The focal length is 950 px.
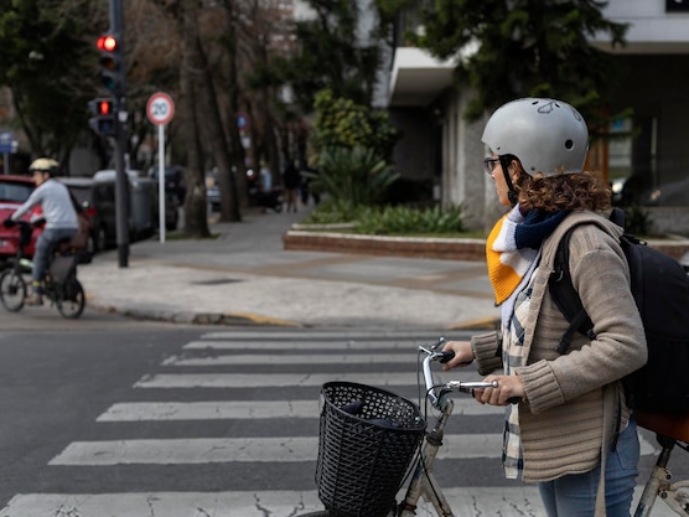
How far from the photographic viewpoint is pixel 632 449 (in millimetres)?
2661

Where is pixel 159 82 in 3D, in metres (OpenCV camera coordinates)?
(-7.21, -6.85, 36.94)

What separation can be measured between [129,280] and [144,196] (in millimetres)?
11517

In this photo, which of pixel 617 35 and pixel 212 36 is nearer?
pixel 617 35

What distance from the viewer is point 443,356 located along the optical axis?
2970 mm

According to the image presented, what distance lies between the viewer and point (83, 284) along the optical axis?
14.3 metres

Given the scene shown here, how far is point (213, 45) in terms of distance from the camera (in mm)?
35609

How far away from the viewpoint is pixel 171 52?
25.1 meters

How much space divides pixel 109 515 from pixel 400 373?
3.72 metres

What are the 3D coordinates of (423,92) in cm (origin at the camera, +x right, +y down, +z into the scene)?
(220, -465, 2651)

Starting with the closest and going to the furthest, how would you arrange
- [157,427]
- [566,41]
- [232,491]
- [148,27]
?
[232,491] → [157,427] → [566,41] → [148,27]

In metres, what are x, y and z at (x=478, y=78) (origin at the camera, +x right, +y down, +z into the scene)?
(2.33, -3.12, 16.43)

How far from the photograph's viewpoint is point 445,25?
16453mm

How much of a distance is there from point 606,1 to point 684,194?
6.36 metres

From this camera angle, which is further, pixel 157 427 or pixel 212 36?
pixel 212 36

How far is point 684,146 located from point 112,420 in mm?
18384

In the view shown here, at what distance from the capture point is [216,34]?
3423cm

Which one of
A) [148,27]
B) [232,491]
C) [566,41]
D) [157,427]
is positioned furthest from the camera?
[148,27]

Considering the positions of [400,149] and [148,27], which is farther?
[400,149]

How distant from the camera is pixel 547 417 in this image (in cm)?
261

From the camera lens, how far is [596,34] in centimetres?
1746

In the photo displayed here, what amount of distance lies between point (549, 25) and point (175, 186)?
2951 centimetres

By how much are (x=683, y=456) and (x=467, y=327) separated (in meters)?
5.28
